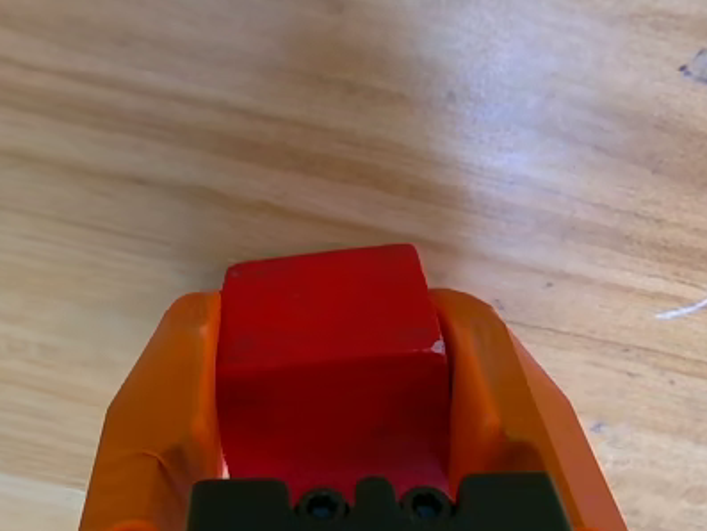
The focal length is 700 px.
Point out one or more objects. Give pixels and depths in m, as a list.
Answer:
- red cube [325,360]: 0.116 m

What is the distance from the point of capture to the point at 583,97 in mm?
139

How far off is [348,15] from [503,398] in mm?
74

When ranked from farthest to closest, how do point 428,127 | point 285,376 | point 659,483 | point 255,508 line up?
point 659,483 > point 428,127 > point 285,376 > point 255,508

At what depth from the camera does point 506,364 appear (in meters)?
0.114

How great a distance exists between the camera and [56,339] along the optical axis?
0.162m

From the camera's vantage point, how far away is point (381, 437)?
0.401ft

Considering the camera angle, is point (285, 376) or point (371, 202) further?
point (371, 202)

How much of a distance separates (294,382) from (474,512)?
51 millimetres

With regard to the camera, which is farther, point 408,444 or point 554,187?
point 554,187

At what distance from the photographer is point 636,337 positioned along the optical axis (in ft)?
0.544

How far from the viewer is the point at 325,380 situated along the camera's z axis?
0.382 ft

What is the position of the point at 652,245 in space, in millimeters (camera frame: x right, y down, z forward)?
(63, -4, 155)

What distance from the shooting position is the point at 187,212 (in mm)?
148

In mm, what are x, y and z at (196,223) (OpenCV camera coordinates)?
(-34, -9, 149)

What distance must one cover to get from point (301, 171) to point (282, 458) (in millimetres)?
58

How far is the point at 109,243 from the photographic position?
15.0cm
